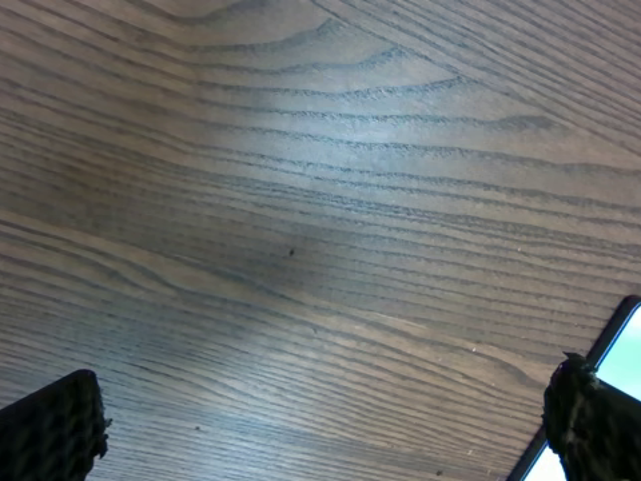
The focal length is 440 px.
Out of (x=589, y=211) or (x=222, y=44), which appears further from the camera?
(x=589, y=211)

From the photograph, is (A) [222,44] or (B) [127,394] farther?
(B) [127,394]

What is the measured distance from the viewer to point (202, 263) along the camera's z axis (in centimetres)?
19.4

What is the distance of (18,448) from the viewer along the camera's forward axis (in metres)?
0.069

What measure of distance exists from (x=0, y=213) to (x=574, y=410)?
0.207 m

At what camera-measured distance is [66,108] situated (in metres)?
0.170

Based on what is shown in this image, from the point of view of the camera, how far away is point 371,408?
227 mm

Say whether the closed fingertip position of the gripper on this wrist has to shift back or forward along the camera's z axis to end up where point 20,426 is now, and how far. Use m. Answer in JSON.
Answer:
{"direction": "back", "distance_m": 0.026}

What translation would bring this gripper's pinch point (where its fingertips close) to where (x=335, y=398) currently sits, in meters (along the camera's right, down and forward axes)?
(0.010, 0.047, 0.127)

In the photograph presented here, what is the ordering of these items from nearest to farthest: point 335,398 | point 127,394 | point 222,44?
1. point 222,44
2. point 127,394
3. point 335,398

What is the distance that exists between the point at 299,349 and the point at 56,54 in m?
0.163

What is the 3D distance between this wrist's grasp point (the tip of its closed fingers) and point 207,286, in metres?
0.114

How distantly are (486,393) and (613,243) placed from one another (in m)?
0.105

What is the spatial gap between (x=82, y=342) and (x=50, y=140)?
0.291 ft

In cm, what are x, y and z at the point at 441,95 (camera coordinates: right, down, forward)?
(5.5, -6.6, 19.7)

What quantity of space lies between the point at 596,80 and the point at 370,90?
11.3 centimetres

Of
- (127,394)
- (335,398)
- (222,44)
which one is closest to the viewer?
(222,44)

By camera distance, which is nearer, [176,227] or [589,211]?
[176,227]

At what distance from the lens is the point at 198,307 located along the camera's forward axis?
0.199m

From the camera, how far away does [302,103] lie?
187mm

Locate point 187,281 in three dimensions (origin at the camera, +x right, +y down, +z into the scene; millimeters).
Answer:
(-60, 18, 195)

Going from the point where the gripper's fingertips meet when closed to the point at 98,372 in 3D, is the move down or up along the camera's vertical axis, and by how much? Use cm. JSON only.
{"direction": "down", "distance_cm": 2.7}

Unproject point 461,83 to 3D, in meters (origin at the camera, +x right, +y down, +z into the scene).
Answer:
(0.064, -0.071, 0.197)

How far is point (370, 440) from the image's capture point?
0.232 metres

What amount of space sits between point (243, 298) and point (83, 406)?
0.115 m

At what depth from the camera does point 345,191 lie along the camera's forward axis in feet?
0.652

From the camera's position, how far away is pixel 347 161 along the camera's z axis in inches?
7.71
